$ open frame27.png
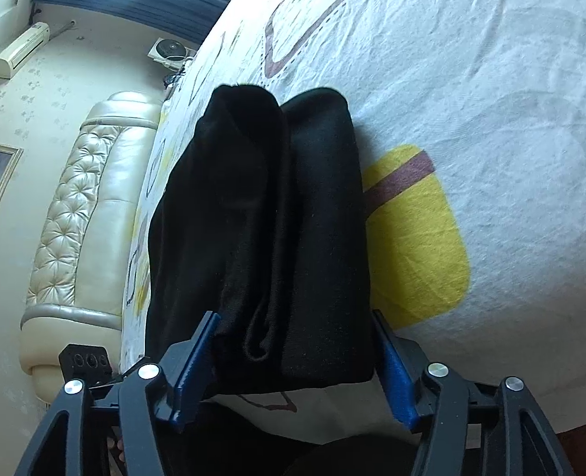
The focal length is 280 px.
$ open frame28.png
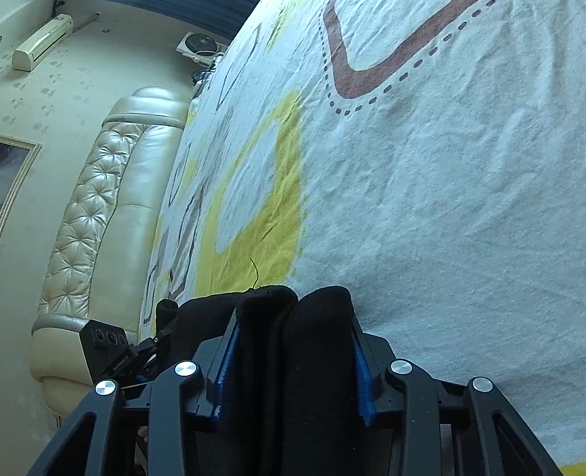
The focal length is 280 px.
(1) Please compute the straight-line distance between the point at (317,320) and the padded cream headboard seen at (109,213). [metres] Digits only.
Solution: 1.431
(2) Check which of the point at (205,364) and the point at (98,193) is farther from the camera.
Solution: point at (98,193)
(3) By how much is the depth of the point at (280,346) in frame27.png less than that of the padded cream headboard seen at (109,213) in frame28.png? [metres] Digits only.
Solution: 1.072
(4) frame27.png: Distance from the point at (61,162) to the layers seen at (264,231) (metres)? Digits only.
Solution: 2.069
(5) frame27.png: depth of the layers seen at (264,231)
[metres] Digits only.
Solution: 0.124
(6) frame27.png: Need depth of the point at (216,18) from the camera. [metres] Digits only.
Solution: 2.167
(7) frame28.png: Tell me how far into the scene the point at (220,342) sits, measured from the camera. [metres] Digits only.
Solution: 0.094
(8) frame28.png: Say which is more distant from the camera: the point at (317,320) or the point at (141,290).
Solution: point at (141,290)
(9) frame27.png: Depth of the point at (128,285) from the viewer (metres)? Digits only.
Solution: 1.037
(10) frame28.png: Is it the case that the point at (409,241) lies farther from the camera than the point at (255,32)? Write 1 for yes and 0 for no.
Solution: 0
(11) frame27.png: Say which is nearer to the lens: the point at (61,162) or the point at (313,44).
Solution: point at (313,44)
